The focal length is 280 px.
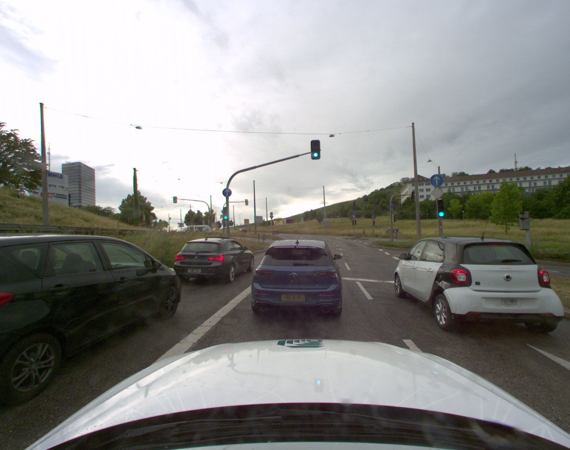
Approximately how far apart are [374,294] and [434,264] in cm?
246

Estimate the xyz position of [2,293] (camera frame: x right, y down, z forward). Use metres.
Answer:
(-2.49, 0.61, 2.55)

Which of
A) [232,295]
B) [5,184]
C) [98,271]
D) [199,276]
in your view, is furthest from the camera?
[5,184]

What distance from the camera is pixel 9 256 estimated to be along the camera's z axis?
2.71 m

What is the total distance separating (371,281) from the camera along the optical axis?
30.0 ft

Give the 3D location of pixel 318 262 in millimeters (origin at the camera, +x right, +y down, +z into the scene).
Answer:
(616, 675, 4990)

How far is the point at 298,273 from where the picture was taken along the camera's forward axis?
4842mm

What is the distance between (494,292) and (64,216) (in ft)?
131

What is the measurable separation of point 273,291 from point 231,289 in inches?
130

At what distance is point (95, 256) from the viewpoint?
3682mm

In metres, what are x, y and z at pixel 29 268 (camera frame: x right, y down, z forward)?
(-2.52, 0.43, 2.85)

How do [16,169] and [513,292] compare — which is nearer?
[513,292]

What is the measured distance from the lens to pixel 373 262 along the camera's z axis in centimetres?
1521

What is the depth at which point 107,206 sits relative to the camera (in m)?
69.2

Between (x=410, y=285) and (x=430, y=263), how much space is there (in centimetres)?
106

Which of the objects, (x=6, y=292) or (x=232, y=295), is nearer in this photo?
(x=6, y=292)

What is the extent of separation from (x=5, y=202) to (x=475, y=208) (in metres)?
83.4

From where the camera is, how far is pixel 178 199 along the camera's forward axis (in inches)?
1648

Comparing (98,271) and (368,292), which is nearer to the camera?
(98,271)

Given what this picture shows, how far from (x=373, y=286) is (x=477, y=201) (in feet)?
248

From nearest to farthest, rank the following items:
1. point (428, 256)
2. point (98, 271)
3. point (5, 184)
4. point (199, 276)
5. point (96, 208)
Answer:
point (98, 271) < point (428, 256) < point (199, 276) < point (5, 184) < point (96, 208)

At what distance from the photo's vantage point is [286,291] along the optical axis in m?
4.86

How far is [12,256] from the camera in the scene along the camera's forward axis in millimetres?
2713
